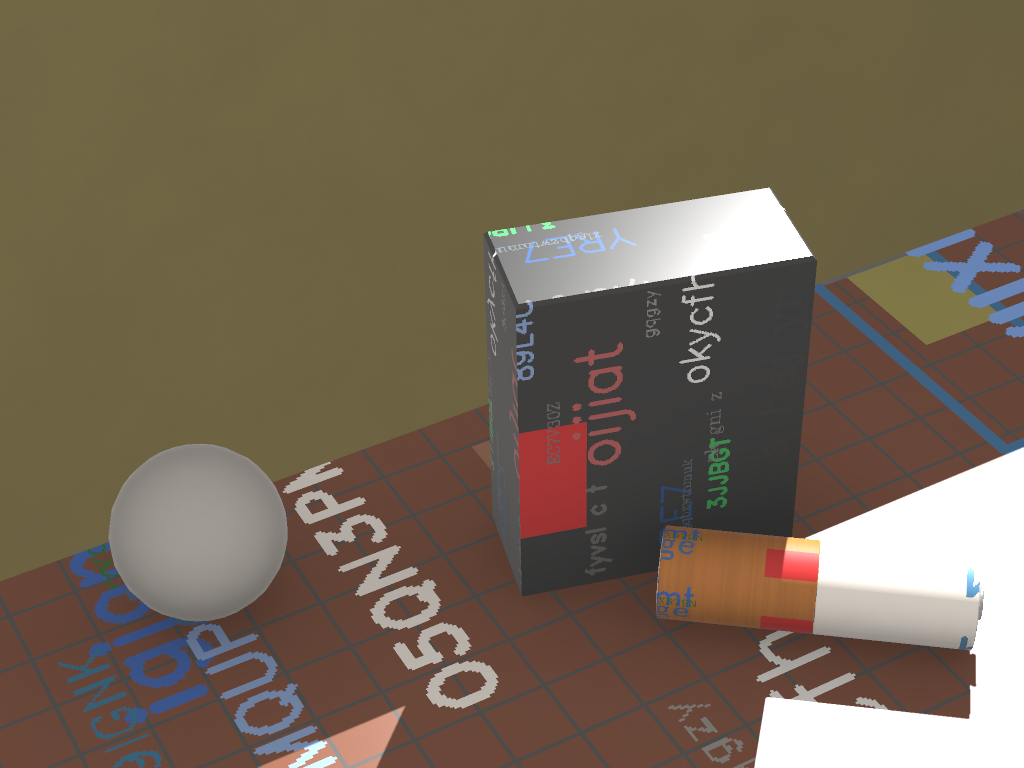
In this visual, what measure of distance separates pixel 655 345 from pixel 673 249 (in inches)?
0.81

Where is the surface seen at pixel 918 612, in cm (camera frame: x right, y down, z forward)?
(8.8, 5.0, 44.9)

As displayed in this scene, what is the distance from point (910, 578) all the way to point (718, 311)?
0.073 metres

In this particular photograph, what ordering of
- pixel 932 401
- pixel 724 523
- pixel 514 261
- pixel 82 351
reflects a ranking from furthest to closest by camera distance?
pixel 82 351 → pixel 932 401 → pixel 724 523 → pixel 514 261

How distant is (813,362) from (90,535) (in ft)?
0.971

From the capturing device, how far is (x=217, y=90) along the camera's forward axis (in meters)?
0.647

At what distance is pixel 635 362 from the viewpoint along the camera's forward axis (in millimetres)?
440

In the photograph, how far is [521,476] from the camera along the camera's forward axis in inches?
17.79

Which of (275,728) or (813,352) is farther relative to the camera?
(813,352)

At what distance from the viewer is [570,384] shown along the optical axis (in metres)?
0.439

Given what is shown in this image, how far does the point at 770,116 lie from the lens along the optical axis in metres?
0.774

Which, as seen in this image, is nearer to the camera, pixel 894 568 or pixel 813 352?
pixel 894 568

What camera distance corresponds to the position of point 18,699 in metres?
0.454

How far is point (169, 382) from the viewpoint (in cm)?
70.2

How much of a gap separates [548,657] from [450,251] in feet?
0.964

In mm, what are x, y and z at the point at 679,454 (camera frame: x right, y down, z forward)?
(37, 16, 459)

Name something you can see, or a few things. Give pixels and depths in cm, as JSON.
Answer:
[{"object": "ball", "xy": [198, 532], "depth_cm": 44.6}, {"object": "box", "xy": [644, 381], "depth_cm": 44.4}]

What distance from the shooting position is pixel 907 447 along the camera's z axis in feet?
1.688
